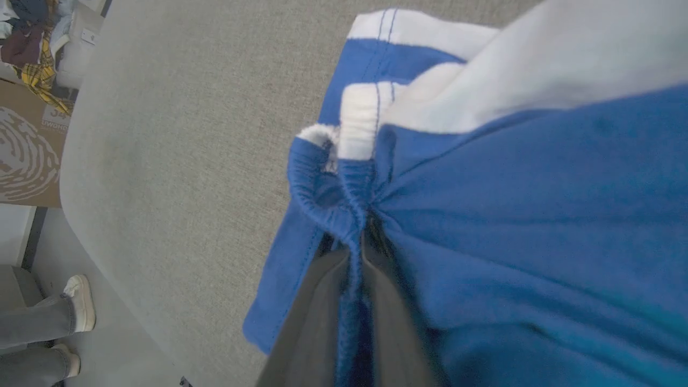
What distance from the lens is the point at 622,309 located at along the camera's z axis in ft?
0.22

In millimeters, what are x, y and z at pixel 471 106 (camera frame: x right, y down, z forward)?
(44, -30, 91)

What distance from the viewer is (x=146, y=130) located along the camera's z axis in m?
0.24

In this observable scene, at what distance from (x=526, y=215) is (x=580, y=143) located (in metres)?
0.03

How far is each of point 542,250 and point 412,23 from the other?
0.10m

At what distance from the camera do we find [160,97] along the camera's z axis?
9.11 inches

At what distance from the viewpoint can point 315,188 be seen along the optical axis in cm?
10.2

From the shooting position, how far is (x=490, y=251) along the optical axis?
84mm

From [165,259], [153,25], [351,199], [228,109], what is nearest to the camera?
[351,199]

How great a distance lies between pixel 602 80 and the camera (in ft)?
0.25

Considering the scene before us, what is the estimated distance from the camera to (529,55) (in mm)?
82

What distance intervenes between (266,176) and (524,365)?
141 mm

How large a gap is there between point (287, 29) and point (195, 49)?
9.9 centimetres

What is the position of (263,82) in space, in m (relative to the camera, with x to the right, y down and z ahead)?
(-0.051, -0.070, 0.169)

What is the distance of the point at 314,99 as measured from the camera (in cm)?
14.7

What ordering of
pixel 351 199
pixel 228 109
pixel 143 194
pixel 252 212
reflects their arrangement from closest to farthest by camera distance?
1. pixel 351 199
2. pixel 252 212
3. pixel 228 109
4. pixel 143 194

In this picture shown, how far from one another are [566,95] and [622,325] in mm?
66

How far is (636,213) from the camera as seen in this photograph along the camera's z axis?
0.221 ft

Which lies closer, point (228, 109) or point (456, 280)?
point (456, 280)

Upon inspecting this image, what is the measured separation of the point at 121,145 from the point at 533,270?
34.1cm

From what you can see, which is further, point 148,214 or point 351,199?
point 148,214

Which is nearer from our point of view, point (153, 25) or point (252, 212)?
point (252, 212)

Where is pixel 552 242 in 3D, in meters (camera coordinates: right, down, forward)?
(0.061, 0.015, 0.076)
